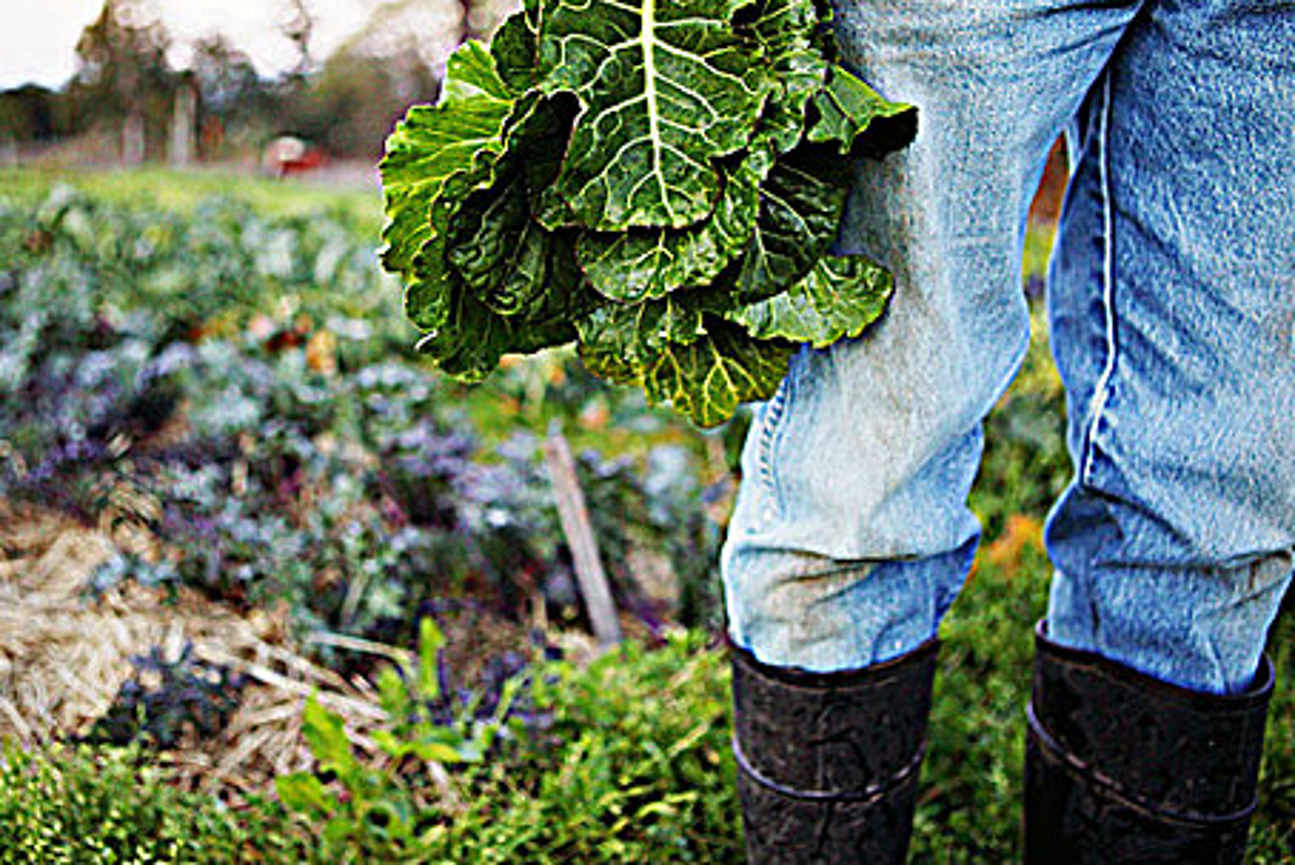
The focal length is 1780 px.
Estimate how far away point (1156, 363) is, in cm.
162.5
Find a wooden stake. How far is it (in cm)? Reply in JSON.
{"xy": [583, 540], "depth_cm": 234.9}
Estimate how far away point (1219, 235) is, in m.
1.561
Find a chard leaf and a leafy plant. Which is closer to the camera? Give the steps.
Chard leaf: at (646, 78), depth ~ 148.9 cm
Leafy plant: at (169, 700), depth ~ 211.9 cm
Compare the depths: 148.9 < 211.9
Answer: chard leaf
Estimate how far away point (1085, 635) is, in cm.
178.5
